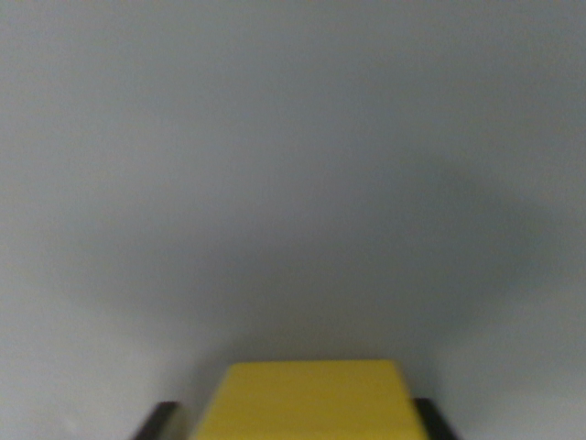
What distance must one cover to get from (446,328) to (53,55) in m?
0.117

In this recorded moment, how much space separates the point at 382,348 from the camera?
5.56 inches

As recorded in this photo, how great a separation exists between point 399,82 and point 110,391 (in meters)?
0.106

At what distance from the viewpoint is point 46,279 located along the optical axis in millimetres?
141

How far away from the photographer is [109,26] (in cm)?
13.4

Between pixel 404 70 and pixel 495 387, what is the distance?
82 millimetres

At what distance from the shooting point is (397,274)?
139mm

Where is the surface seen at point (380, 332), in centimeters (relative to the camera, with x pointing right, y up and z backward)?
(2.1, -2.7, -14.1)

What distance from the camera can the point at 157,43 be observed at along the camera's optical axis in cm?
13.5

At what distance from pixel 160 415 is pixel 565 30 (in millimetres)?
130

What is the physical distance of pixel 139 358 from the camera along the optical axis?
0.467 ft

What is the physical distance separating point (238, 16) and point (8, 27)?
5.5 cm

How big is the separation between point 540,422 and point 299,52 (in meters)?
0.109

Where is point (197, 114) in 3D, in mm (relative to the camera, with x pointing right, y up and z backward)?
(-24, 27, -136)

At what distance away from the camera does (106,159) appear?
0.451 feet

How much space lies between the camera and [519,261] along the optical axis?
0.138 m

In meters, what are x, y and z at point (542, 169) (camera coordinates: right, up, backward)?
(0.059, 0.014, -0.136)

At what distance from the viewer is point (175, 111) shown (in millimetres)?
136
